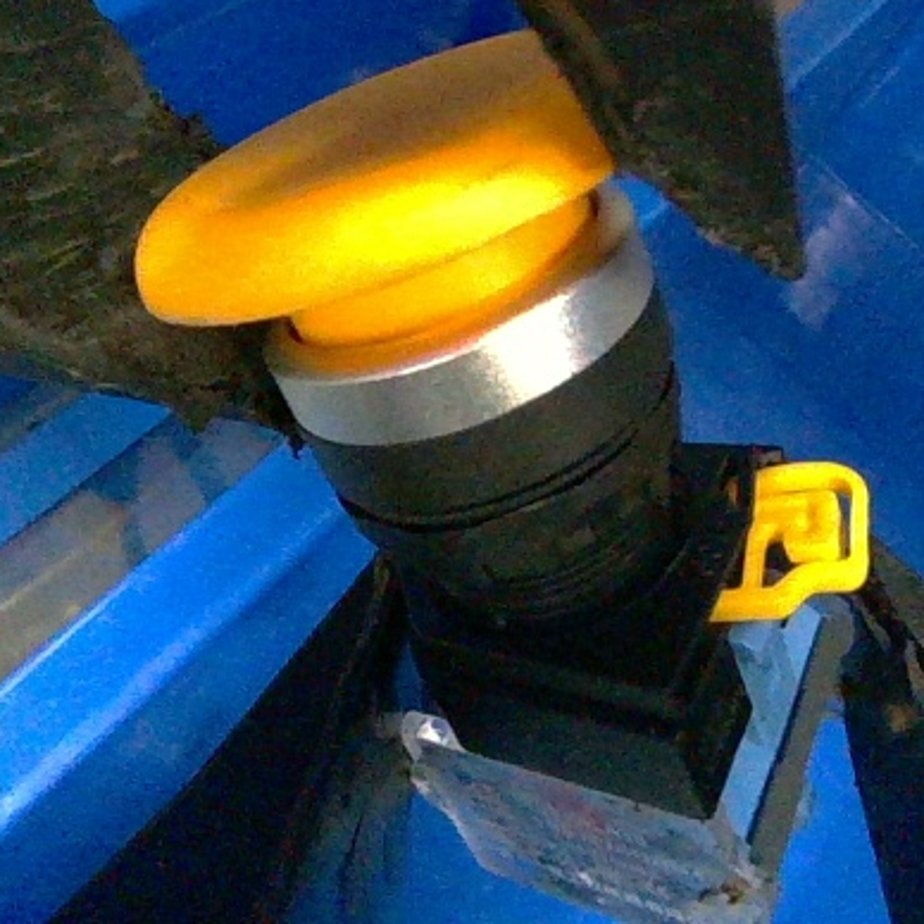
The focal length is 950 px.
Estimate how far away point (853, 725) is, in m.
0.085
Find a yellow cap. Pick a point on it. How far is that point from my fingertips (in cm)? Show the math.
Where the fingertips would meet: pixel (620, 576), depth ≈ 10.0 cm
Yellow cap: pixel (410, 203), depth ≈ 5.6 cm
Forward = object depth − fingertip depth = 5.6 − 10.0 = -4.4 cm
Right of the fingertips ≈ -1.6 cm
Down from the fingertips ≈ -3.2 cm
Straight-line distance = √(forward² + right² + down²) = √((-4.4)² + (-1.6)² + (-3.2)²) = 5.7 cm
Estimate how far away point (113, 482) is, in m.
0.322
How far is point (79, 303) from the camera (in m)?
0.076
